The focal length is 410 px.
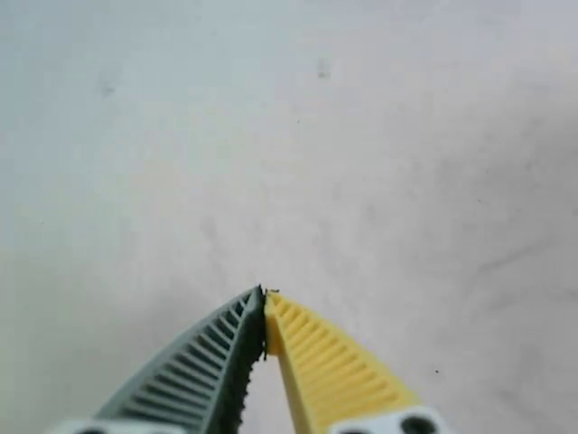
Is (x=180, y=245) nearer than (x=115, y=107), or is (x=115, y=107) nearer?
(x=180, y=245)

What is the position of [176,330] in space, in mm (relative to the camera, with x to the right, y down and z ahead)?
(-52, 51, 187)

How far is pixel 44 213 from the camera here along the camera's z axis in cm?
22.7

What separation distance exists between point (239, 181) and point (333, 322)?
0.308 ft

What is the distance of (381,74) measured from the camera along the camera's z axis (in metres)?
0.26

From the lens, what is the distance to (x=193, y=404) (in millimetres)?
82

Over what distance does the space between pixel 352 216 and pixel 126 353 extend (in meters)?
0.12

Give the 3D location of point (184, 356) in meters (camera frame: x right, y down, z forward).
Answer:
(-0.024, 0.031, 0.093)

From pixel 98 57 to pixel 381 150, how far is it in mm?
215

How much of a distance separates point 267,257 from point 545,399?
0.426 ft

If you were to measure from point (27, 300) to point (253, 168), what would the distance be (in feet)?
0.43

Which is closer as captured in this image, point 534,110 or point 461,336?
point 461,336

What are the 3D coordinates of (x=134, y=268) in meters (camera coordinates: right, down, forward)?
(-0.078, 0.025, 0.205)

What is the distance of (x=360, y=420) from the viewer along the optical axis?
0.08 m

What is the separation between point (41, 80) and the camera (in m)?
0.29

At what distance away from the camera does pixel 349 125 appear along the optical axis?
241 millimetres

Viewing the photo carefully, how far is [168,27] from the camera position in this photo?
12.01 inches

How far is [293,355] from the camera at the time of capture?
0.10 meters

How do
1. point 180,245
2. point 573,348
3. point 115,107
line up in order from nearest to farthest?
point 573,348 < point 180,245 < point 115,107

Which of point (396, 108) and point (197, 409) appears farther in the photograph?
point (396, 108)

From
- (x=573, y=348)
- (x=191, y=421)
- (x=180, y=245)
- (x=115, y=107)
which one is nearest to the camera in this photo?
(x=191, y=421)

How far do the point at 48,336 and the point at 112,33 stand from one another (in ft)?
0.74

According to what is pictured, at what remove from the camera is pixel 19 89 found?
284mm
